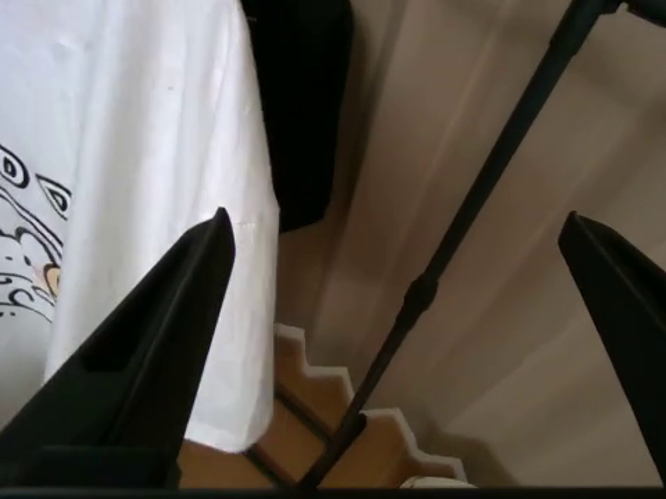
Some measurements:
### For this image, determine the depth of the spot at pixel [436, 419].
It's about 44.3 inches away.

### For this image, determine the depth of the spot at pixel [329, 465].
It's about 42.3 inches away.

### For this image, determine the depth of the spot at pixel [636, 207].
It's about 21.9 inches away.

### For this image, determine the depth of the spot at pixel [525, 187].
It's about 25.7 inches away.

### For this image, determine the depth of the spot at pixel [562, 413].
It's about 32.3 inches away.

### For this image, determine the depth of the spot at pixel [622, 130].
It's about 20.7 inches away.

